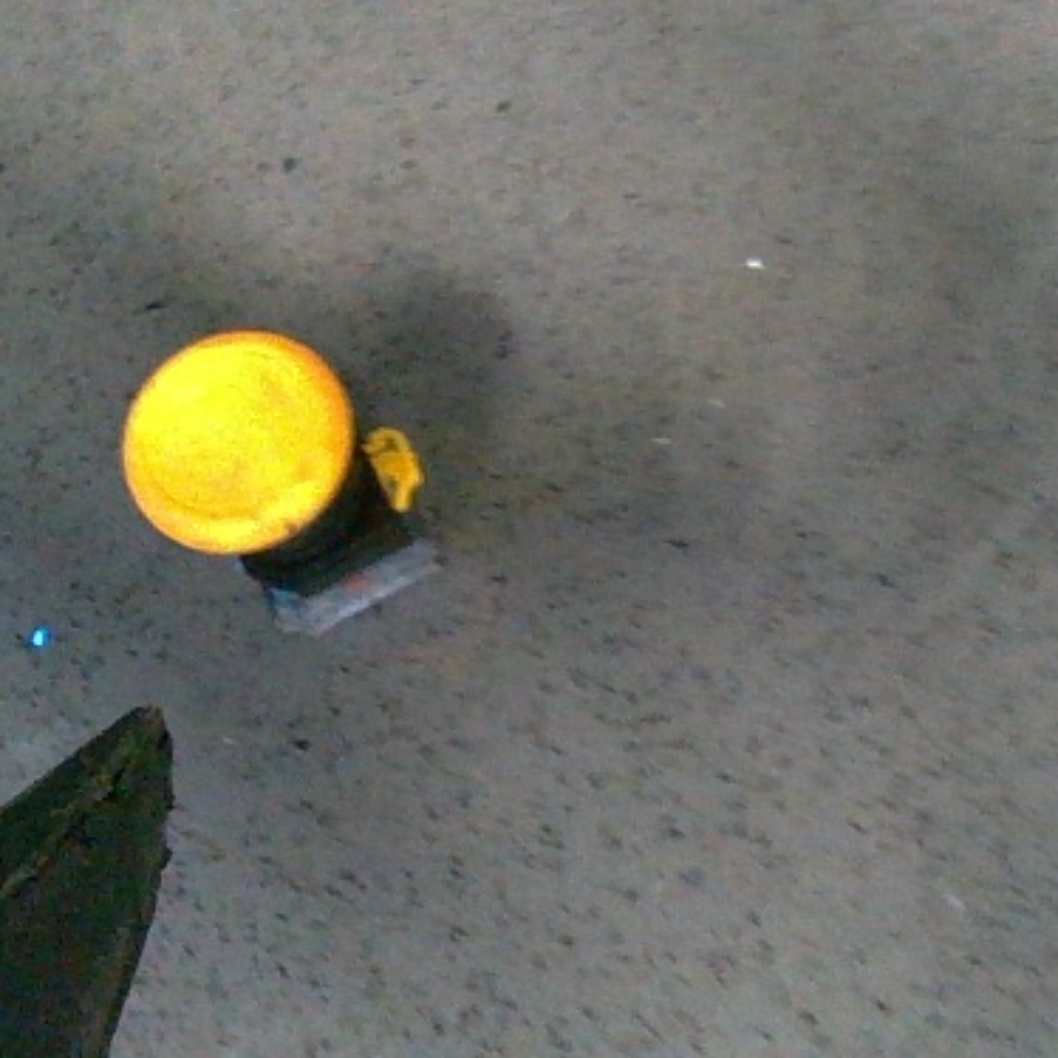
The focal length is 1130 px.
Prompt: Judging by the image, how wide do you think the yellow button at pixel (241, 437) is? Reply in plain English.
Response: The width across the yellow button at pixel (241, 437) works out to 38 mm.

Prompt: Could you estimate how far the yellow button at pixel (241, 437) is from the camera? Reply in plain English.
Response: Seen from the camera, the yellow button at pixel (241, 437) lies at a depth of 183 mm.

